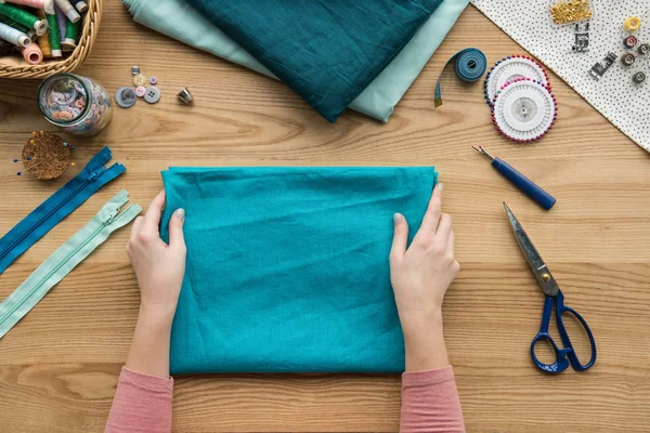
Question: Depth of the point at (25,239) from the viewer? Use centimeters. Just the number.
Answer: 104.9

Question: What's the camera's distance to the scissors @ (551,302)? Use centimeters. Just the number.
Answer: 103.8

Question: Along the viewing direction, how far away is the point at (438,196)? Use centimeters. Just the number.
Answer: 102.7

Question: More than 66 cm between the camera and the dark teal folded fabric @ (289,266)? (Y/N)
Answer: Y

